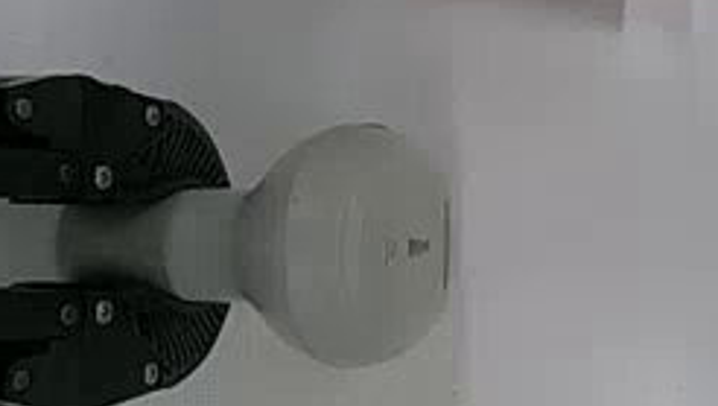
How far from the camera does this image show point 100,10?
24.1cm

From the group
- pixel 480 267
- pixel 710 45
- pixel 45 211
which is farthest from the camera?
pixel 710 45

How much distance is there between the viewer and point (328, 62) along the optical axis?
0.254 meters

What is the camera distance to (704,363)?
0.883ft

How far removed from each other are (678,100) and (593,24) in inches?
2.10

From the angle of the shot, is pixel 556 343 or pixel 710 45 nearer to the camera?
pixel 556 343

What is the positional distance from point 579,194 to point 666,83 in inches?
2.77

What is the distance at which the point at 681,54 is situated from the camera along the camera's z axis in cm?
28.4

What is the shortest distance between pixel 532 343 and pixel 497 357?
0.055ft

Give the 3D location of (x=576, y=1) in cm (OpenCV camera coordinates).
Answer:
(9.7, -8.9, 27.7)

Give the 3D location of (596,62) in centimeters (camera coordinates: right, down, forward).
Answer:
(10.6, -6.2, 27.5)

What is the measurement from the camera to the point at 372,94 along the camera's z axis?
0.837ft

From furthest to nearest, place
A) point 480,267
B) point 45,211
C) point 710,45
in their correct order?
point 710,45, point 480,267, point 45,211

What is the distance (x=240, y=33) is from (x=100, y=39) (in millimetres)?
49

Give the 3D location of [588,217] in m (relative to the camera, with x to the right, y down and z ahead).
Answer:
(0.100, 0.006, 0.266)

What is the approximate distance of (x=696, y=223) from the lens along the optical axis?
276mm

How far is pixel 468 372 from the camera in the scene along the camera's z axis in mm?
249

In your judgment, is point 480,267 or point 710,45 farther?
point 710,45

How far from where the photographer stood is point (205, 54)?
0.246 metres

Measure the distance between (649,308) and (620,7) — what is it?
0.136 metres

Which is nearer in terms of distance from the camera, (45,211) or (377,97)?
(45,211)

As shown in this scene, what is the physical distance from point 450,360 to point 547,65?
132 mm

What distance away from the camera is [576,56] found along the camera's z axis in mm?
274
